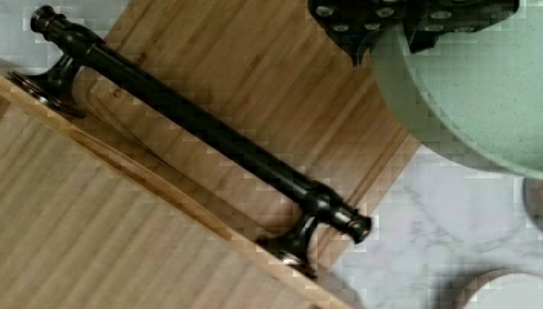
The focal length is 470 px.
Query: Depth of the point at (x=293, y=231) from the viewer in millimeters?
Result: 370 millimeters
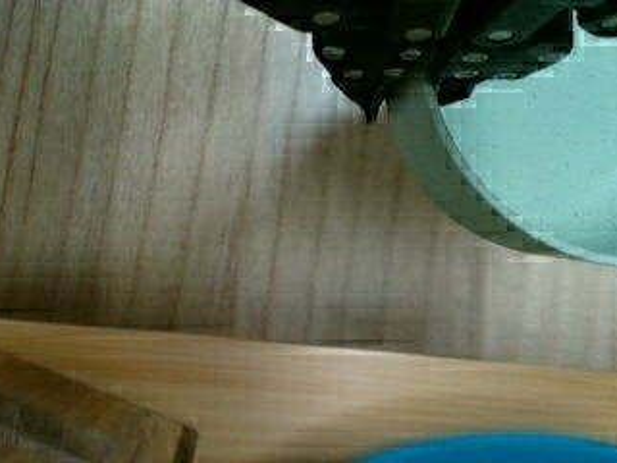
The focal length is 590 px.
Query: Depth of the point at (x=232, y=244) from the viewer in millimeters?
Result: 284 millimeters
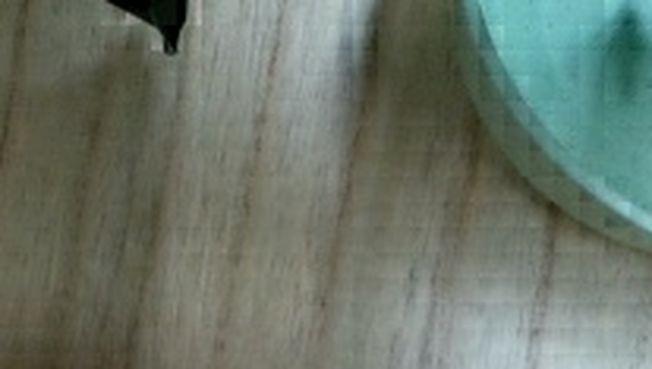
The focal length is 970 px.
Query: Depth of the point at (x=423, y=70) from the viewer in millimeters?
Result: 208 millimeters
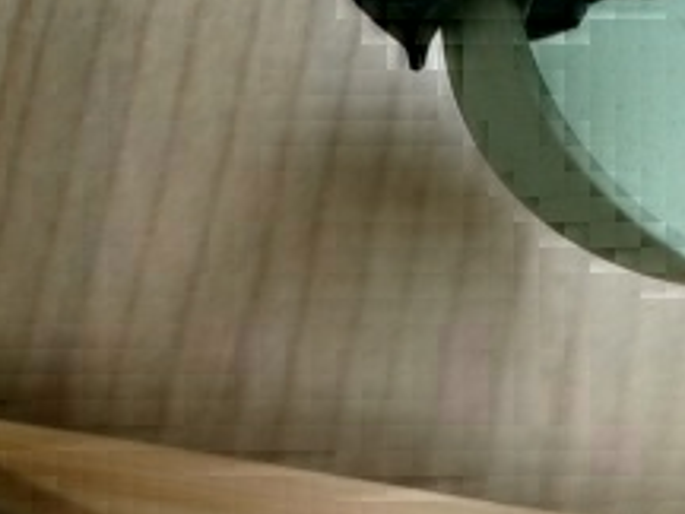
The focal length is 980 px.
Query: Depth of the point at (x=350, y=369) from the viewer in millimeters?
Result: 368 millimeters
